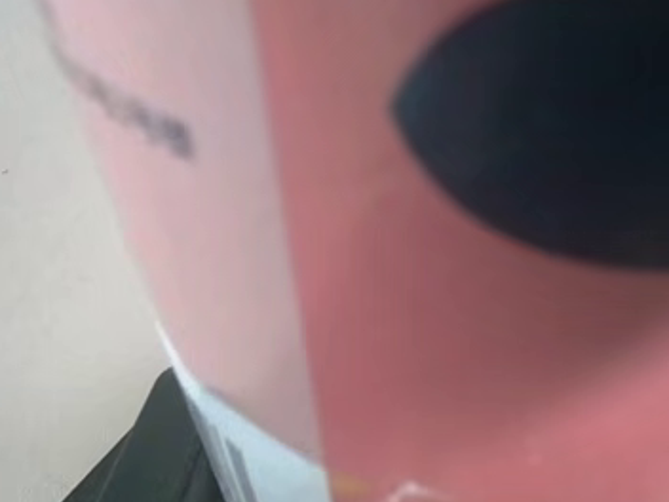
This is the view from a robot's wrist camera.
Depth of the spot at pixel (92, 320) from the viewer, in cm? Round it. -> approximately 13 centimeters
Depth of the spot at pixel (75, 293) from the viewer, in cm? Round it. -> approximately 13 centimeters
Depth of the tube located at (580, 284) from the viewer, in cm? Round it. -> approximately 4 centimeters
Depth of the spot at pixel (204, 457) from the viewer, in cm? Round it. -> approximately 7 centimeters
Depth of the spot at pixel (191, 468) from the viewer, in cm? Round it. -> approximately 6 centimeters
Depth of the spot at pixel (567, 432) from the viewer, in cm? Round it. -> approximately 5 centimeters
